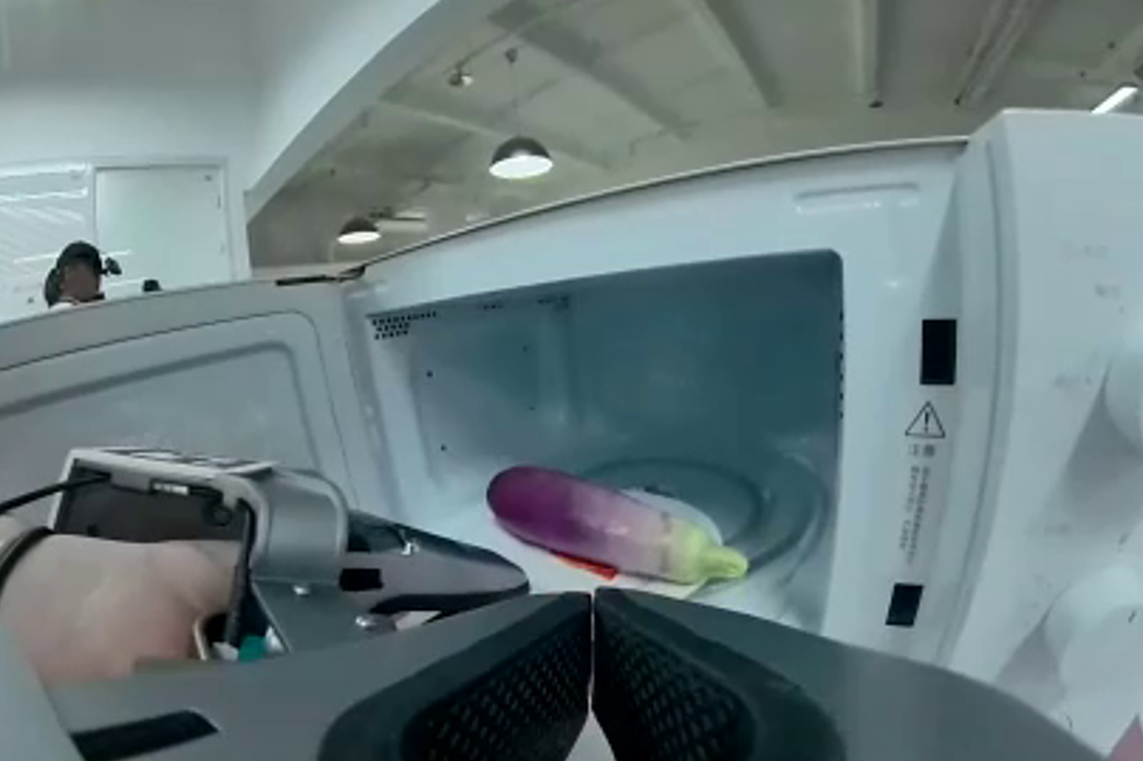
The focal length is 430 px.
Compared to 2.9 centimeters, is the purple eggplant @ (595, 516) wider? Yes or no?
Yes.

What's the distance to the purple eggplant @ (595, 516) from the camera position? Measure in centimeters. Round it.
23

